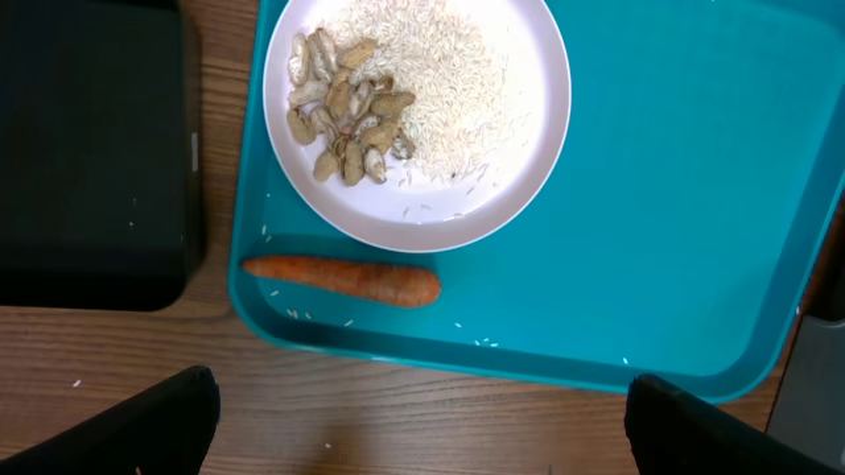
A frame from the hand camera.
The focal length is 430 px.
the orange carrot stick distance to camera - 27.3 cm.
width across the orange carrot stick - 2.0 cm.
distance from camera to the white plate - 29.0 cm.
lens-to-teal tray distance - 32.0 cm.
